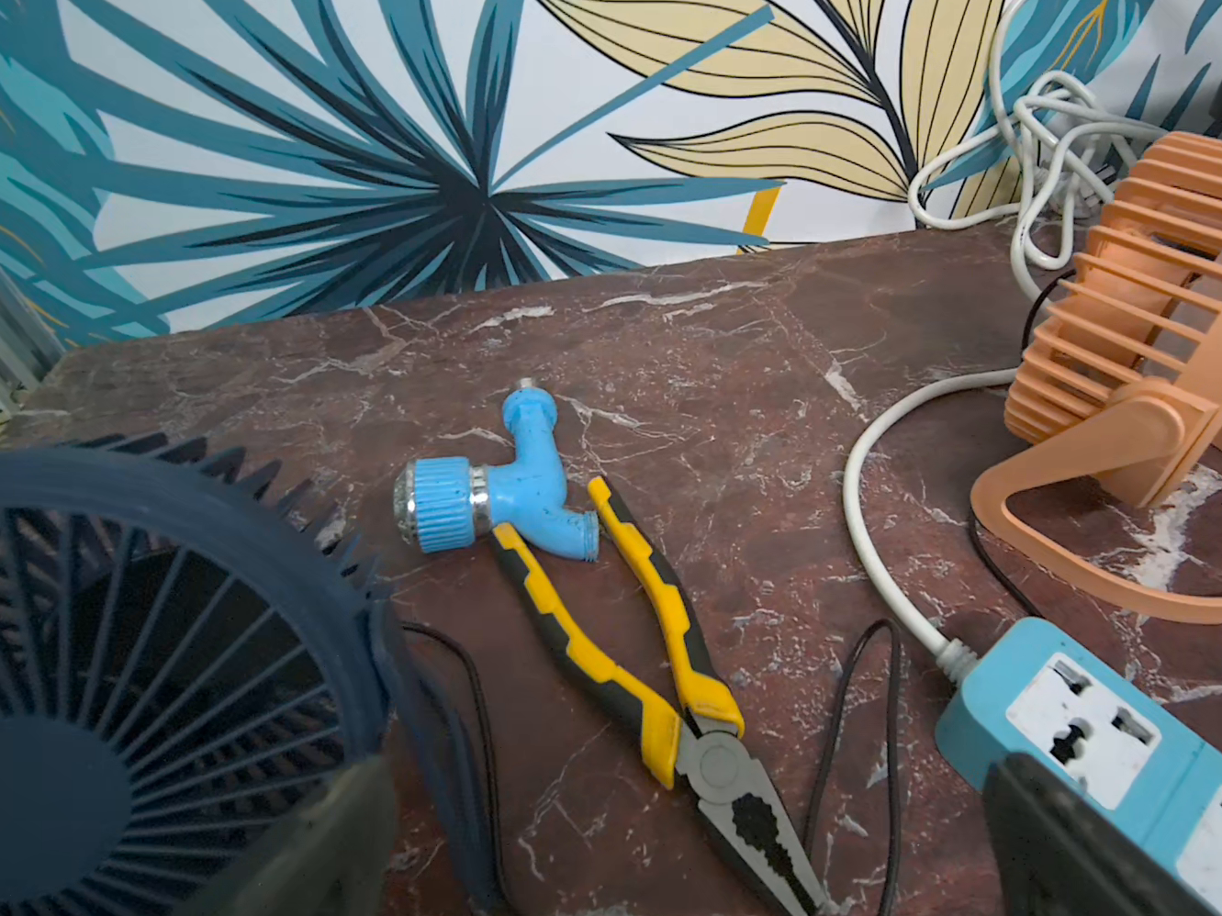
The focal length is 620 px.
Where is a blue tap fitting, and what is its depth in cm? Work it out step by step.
Location: (513, 492)
Edge pixels: (400, 531), (564, 470)
Size in the image = √((564 - 400)² + (531 - 470)²) = 175 px
Physical size ≈ 7.2 cm
Distance from the camera = focal length × physical size / size in the image = 620 × 7.2 / 175 = 25.5 cm
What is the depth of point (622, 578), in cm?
26.6
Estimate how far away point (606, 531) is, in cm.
28.3
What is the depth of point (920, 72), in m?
0.459
